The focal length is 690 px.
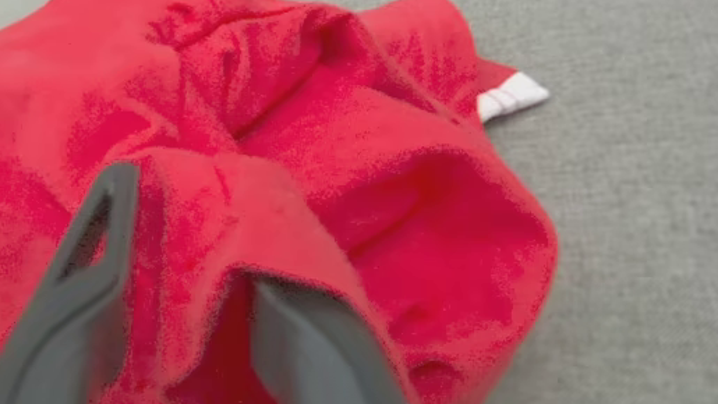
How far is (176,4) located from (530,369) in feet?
0.36

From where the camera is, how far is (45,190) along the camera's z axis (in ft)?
0.35

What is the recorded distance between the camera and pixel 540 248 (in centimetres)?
13.4

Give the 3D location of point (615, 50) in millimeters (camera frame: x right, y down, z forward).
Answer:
(77, -48, 230)

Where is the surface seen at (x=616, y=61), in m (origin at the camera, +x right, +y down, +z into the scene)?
(0.076, -0.043, 0.226)

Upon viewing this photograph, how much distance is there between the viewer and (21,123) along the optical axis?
10.8 centimetres

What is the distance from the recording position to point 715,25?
22.7 cm

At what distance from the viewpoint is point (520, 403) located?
16.0 cm

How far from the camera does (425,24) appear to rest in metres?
0.21

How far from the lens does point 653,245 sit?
179mm

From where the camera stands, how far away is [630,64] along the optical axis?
223 mm

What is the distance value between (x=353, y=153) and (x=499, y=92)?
0.10 meters

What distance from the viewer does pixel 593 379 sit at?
0.527 feet

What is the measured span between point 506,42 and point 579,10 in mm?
27

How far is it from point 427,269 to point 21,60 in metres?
0.09

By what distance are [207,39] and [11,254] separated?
0.185 feet

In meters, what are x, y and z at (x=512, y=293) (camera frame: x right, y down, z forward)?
(0.027, 0.016, 0.135)
